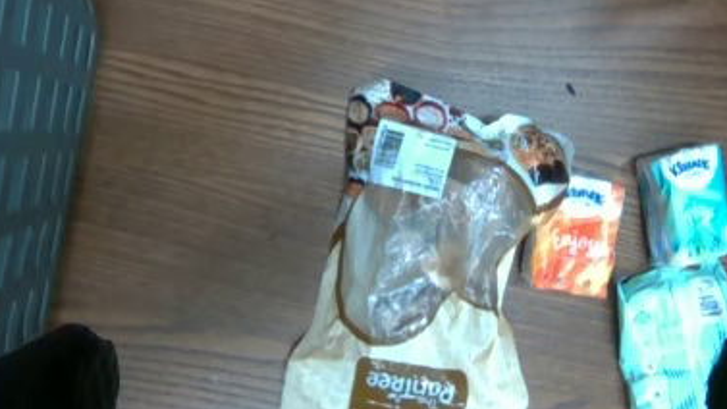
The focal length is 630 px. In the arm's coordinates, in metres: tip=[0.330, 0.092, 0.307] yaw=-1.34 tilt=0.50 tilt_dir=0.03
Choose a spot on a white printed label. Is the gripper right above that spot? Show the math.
White printed label: at (411, 157)
Where the gripper would land: (354, 213)
Gap right in the image ≈ 0.034 m
Gap up in the image ≈ 0.035 m
Image right, in the arm's axes = (cos(yaw), sin(yaw)) = (cos(-1.34), sin(-1.34)) = (0.229, -0.973)
Image up, in the arm's axes = (-sin(yaw), cos(yaw)) = (0.973, 0.229)
Move = gap right × image right + gap up × image up = 0.034 × (0.229, -0.973) + 0.035 × (0.973, 0.229) = (0.042, -0.025) m
Goal = tip + move = (0.330, 0.092) + (0.042, -0.025) = (0.372, 0.067) m
Length of the move = √(0.042² + (-0.025)²) = 0.049 m
Lined up (within 0.02 m)? 0.049 ≥ 0.02, so no
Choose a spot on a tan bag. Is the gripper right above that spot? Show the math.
Tan bag: at (402, 373)
Where the gripper would land: (354, 213)
Gap right in the image ≈ 0.029 m
Gap up in the image ≈ -0.094 m
Image right, in the arm's axes = (cos(yaw), sin(yaw)) = (cos(-1.34), sin(-1.34)) = (0.229, -0.973)
Image up, in the arm's axes = (-sin(yaw), cos(yaw)) = (0.973, 0.229)
Move = gap right × image right + gap up × image up = 0.029 × (0.229, -0.973) + (-0.094) × (0.973, 0.229) = (-0.085, -0.050) m
Goal = tip + move = (0.330, 0.092) + (-0.085, -0.050) = (0.245, 0.042) m
Length of the move = √((-0.085)² + (-0.050)²) = 0.099 m
Lined up (within 0.02 m)? 0.099 ≥ 0.02, so no
